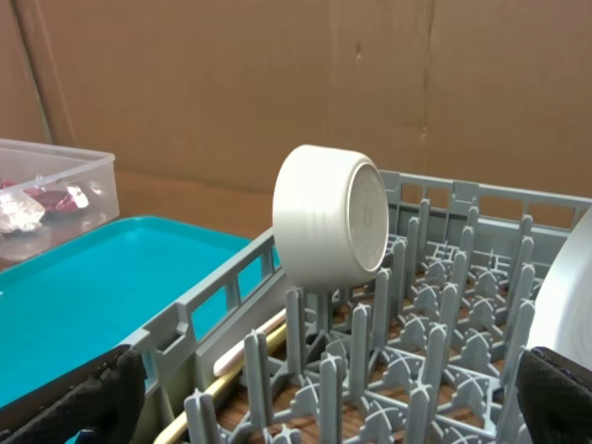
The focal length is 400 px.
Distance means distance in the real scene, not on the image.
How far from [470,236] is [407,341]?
0.513 feet

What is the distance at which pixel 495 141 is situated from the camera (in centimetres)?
52.5

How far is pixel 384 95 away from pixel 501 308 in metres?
0.344

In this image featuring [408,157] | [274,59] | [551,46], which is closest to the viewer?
[551,46]

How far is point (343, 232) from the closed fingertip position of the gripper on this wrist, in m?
0.173

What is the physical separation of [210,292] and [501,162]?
44.2 cm

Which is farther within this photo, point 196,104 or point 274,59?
point 196,104

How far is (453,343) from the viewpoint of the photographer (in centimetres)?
35.2

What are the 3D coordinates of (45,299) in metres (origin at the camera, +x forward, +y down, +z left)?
(0.455, 0.083, 0.270)

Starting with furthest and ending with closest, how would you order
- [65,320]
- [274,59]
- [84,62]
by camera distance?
[84,62]
[274,59]
[65,320]

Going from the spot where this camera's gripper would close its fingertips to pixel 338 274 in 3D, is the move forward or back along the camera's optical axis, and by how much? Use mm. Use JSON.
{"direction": "forward", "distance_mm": 183}

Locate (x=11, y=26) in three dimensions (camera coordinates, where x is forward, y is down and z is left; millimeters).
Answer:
(921, -426, 616)

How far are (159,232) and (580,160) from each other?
1.905 ft

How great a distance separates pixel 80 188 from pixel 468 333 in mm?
522

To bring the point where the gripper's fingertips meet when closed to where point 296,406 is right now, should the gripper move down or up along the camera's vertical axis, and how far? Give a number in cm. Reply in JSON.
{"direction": "down", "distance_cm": 9.6}

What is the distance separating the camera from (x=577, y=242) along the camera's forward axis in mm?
307

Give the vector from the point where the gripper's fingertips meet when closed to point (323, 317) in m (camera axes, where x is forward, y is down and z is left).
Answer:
(0.266, 0.052, -0.018)

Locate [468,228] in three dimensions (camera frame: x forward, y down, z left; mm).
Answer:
(438, 8, -195)

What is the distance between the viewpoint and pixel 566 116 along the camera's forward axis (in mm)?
475

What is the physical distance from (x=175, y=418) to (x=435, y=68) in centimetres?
50.3

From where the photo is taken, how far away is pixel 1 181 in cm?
76.5

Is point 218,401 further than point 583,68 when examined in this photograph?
No

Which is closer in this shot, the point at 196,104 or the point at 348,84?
the point at 348,84

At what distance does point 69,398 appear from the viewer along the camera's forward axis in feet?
0.239

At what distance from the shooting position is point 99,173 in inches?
23.32

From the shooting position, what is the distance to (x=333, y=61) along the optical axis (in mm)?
592

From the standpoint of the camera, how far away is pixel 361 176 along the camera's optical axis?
0.286 metres
